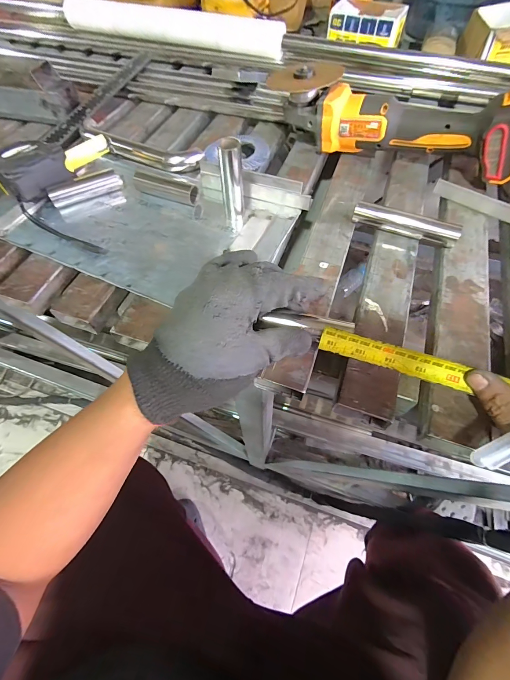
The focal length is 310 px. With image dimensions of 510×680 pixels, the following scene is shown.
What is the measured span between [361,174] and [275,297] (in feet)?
1.01

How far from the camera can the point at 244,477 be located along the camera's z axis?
1.03 m

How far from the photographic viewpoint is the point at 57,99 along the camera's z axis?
490mm

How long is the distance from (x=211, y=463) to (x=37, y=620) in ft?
2.12

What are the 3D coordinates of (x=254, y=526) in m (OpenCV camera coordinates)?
(-0.002, 0.576, 0.963)

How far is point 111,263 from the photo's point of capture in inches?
13.94

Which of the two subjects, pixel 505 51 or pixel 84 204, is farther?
pixel 505 51

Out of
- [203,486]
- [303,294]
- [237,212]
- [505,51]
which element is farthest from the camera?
[203,486]

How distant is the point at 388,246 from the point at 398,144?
15.9cm

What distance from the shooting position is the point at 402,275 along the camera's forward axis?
0.34 m

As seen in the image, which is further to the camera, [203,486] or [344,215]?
[203,486]

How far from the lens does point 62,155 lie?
39.4cm

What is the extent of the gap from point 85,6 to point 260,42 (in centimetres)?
39.1

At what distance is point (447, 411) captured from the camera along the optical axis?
0.26 meters

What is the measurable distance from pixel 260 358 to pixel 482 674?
0.984 ft

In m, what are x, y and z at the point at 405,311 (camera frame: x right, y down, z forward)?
(0.153, -0.029, 0.317)

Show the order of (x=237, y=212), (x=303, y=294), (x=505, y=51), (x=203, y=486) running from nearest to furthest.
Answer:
1. (x=303, y=294)
2. (x=237, y=212)
3. (x=505, y=51)
4. (x=203, y=486)

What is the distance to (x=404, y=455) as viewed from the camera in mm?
874

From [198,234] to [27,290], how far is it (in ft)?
0.65

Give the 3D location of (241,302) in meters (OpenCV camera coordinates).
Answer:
(-0.010, -0.028, 0.232)

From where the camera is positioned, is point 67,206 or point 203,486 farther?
point 203,486

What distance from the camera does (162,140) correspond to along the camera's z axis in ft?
1.64

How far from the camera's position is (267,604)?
0.86 metres
